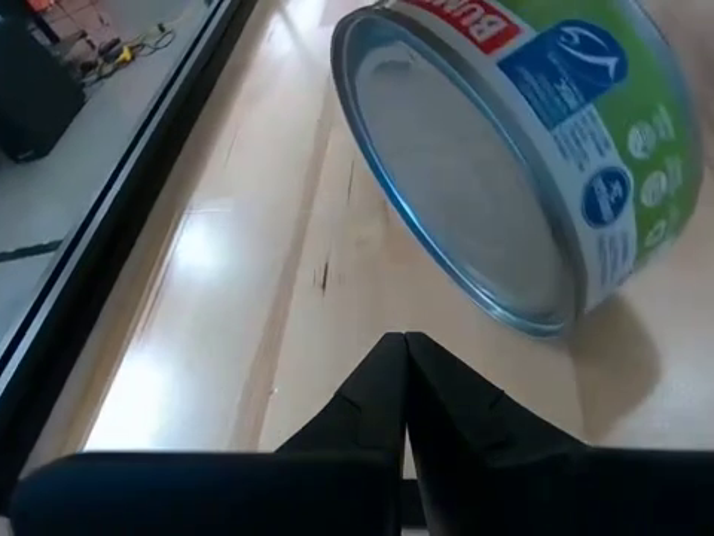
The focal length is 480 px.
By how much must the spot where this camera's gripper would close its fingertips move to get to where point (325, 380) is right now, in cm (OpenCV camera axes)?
(-2.2, 1.4, 3.6)

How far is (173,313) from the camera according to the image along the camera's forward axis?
0.626 feet

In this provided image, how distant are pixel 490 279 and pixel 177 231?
159 mm

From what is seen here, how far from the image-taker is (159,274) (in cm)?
20.9

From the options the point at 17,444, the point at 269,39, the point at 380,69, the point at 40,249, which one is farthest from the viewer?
the point at 40,249

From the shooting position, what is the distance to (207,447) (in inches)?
5.74

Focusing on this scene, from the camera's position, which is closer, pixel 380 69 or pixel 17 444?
pixel 380 69

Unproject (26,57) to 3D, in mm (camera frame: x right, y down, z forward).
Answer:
(-1915, -1217, 2799)

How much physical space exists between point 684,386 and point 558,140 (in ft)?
0.234

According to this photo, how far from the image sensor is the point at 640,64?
0.079m

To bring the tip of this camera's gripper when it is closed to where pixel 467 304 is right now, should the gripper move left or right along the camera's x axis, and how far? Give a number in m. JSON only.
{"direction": "right", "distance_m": 0.021}

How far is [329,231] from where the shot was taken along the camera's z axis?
0.186 m

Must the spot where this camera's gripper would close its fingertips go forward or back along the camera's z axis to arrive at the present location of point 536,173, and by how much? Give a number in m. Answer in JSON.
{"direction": "back", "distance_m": 0.033}

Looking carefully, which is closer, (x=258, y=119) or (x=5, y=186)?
(x=258, y=119)

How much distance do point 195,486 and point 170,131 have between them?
0.884ft

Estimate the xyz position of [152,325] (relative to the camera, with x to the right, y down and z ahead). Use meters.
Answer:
(-0.081, 0.023, 0.191)

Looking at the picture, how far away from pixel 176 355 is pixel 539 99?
149 mm

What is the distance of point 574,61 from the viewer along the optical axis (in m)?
0.077

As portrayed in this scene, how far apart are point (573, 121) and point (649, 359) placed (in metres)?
0.069

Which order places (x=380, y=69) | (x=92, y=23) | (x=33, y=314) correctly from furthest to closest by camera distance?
(x=92, y=23) > (x=33, y=314) > (x=380, y=69)

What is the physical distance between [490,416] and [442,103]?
0.060 metres

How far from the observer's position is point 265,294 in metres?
0.178

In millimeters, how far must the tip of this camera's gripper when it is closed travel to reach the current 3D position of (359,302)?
52

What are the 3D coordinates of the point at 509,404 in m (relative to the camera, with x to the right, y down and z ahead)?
(0.022, 0.020, 0.070)

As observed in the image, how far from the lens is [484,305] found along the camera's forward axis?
0.133m

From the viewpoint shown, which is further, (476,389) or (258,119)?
(258,119)

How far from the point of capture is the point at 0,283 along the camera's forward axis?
6.972 feet
